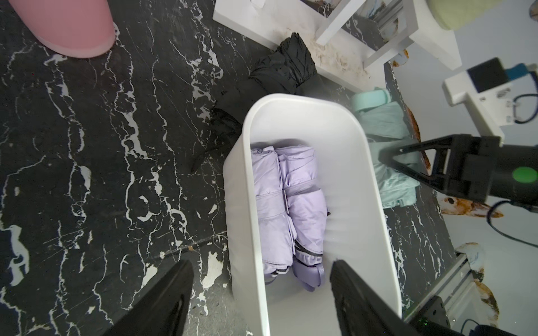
- you need to point at the white storage box near column 284, row 120 - up or down in your camera picture?
= up
- How close are the fingertips to the pink bottle near column 71, row 26, distance-wise, in millimeters? Leave out the unit.
= 292
- how far is the white storage box near column 284, row 120 in front of gripper along the direction its pointing
Give it in millimeters. Leave out the unit.
= 159
